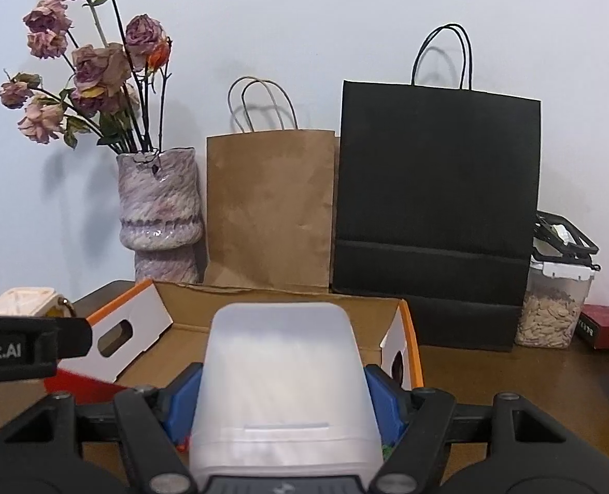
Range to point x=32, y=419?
0.065 m.
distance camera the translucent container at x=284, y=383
0.113 m.
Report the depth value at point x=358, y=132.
0.449 m.
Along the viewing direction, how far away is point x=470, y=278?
0.446 m.
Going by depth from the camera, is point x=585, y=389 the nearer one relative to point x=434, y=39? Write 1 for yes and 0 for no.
1
